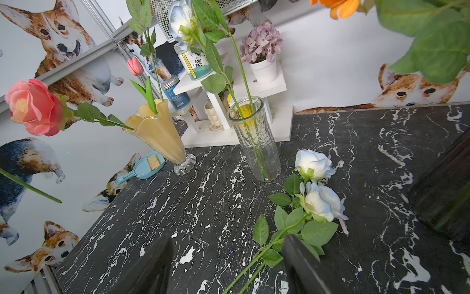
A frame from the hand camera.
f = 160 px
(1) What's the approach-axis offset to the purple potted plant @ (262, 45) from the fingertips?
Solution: ~35.8 centimetres
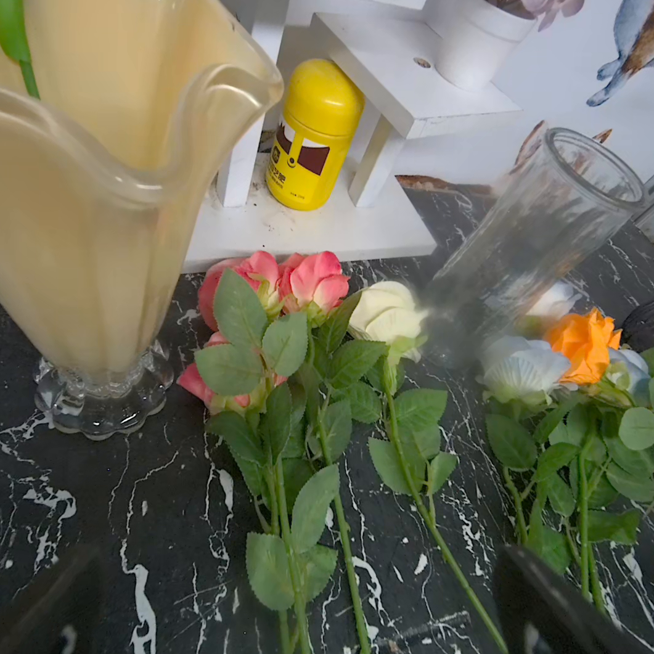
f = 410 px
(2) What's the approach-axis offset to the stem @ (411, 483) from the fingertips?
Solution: ~17.1 centimetres
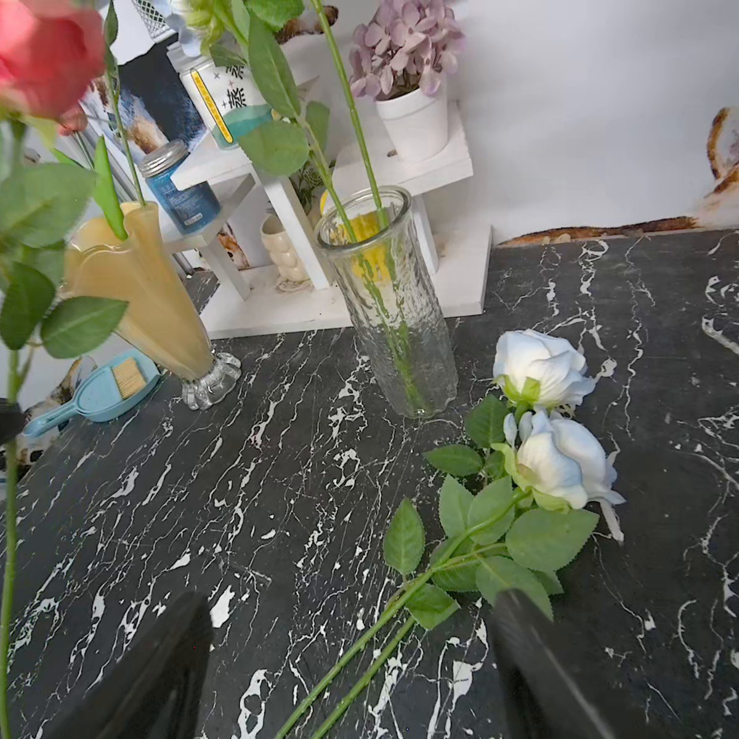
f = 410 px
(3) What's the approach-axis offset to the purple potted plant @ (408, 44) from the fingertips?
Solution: ~34.9 centimetres
